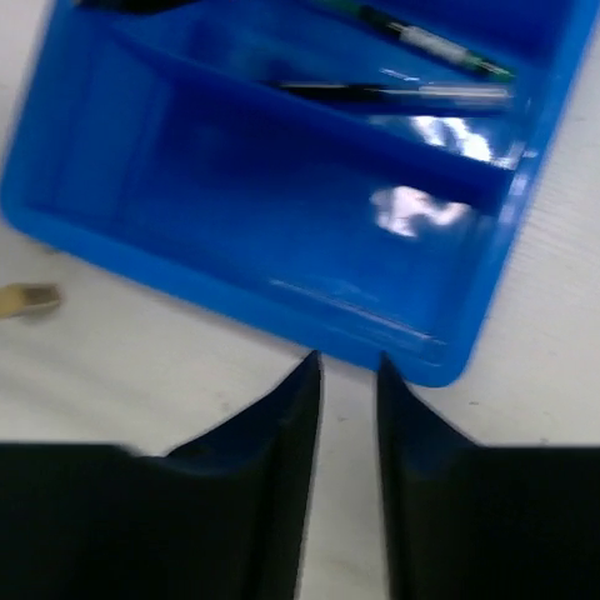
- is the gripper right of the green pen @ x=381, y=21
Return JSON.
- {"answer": false}
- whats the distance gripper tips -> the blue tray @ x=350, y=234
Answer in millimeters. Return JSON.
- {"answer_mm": 130}
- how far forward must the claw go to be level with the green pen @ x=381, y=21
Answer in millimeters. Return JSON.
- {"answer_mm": 196}
